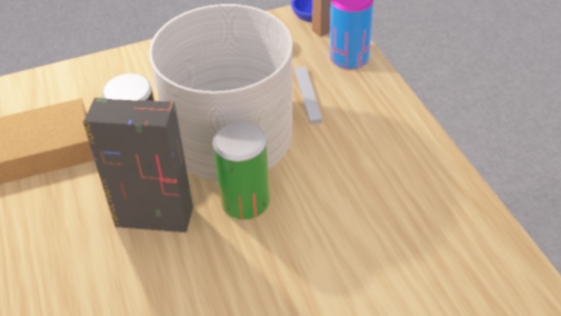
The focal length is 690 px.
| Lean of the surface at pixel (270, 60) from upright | 1° |
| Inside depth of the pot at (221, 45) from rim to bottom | 0.16 m |
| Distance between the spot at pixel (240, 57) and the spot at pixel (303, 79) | 0.12 m |
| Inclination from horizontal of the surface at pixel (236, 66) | 89° |
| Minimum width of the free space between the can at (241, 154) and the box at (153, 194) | 0.04 m |
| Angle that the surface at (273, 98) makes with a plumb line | 1° |
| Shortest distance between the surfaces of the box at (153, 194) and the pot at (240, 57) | 0.05 m |
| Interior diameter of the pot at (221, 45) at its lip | 0.18 m |
